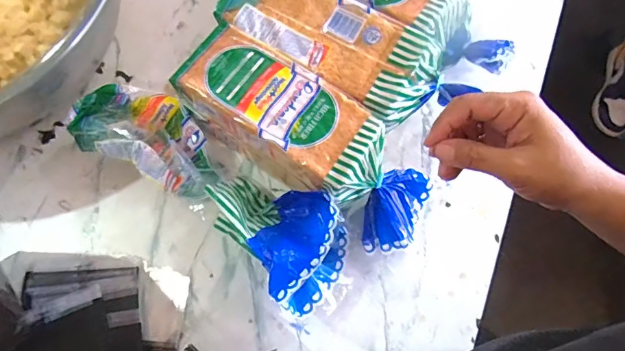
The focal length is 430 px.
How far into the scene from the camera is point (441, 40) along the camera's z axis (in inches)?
23.21

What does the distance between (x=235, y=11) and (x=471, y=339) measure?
1.669 feet

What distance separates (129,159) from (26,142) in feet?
0.59

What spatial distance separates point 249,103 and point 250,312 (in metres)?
0.26

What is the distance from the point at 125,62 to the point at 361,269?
470 millimetres

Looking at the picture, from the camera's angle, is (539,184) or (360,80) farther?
(360,80)

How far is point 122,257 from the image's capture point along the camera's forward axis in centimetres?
55.6

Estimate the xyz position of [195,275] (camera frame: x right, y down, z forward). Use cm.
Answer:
(-15.0, 12.9, 55.7)

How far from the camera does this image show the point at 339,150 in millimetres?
501

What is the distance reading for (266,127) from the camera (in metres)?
0.51

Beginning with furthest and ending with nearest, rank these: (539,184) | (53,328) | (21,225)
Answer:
(21,225) → (53,328) → (539,184)

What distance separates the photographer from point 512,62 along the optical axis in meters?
0.60

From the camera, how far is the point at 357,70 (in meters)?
0.54

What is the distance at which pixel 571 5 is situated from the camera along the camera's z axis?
4.333 feet

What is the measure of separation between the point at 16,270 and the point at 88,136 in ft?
0.62

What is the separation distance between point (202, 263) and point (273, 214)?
113 millimetres

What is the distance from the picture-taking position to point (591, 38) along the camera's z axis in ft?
4.31

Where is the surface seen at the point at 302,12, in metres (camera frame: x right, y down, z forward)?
(-0.013, -0.214, 0.570)

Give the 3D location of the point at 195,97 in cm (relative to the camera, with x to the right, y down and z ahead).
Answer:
(-14.5, -9.7, 53.9)

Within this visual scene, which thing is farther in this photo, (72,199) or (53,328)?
(72,199)

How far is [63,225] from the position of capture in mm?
575

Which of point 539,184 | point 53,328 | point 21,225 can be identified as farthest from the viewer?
point 21,225
